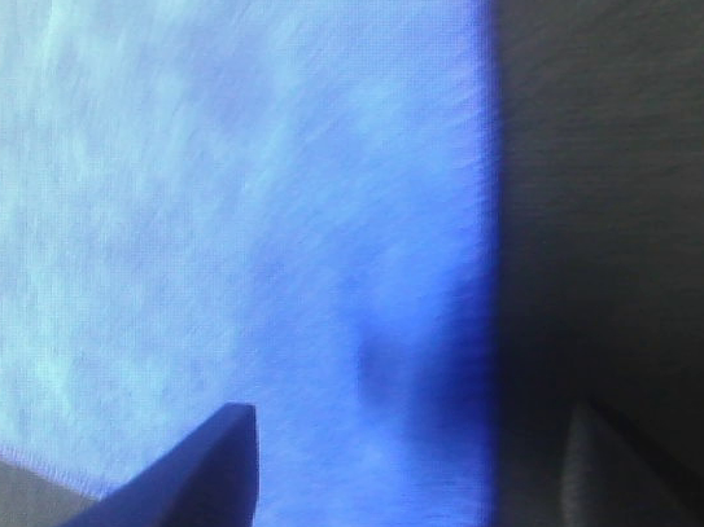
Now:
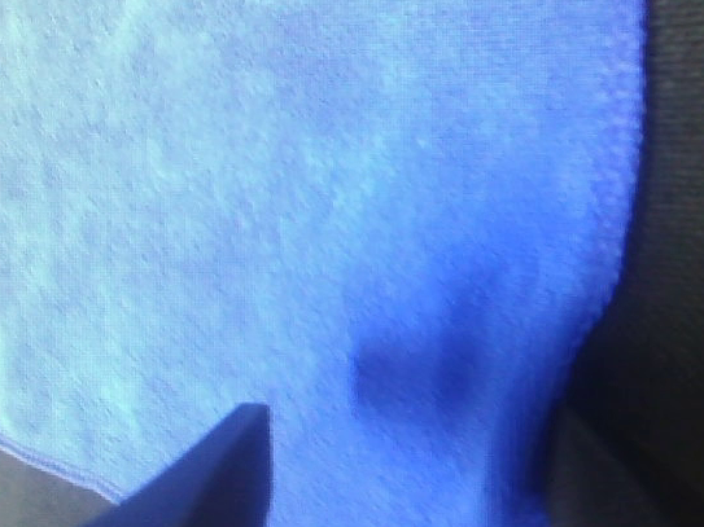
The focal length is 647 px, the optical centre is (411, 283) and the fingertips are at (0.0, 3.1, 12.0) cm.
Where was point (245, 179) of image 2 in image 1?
[159, 170]
